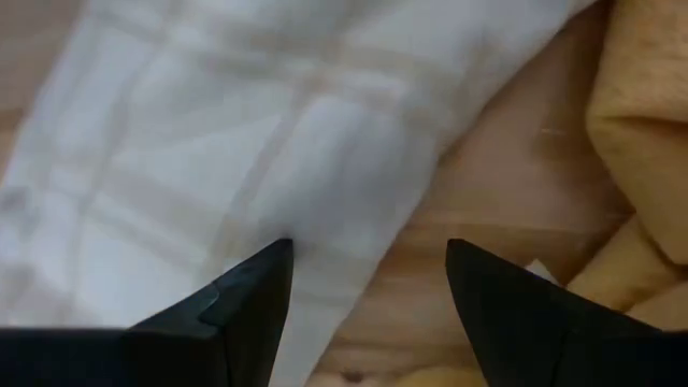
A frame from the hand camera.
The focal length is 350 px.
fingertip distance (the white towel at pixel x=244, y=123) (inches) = 2
